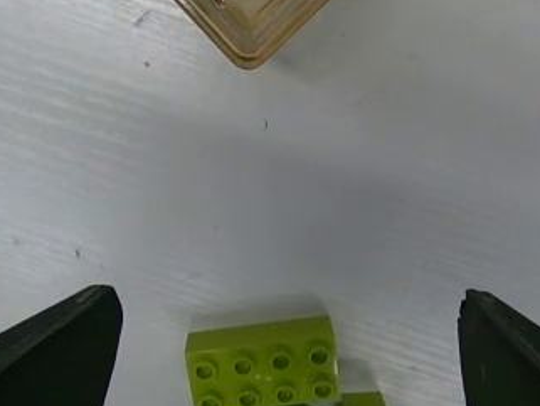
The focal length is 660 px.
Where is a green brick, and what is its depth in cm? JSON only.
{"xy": [273, 364], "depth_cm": 27.4}
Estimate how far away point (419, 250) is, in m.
0.289
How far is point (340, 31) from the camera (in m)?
0.258
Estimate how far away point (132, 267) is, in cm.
28.0
